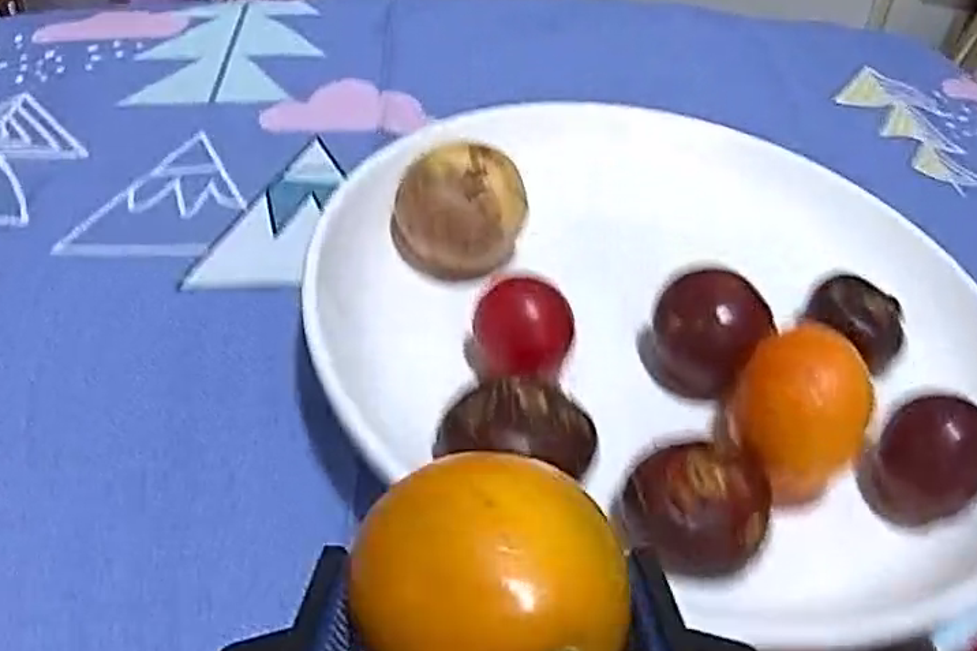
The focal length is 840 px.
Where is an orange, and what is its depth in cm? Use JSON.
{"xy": [486, 577], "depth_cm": 9.6}
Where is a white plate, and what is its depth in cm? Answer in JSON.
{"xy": [637, 195], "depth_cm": 34.5}
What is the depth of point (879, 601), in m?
0.207
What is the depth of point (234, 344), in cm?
27.4
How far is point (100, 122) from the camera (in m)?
0.369
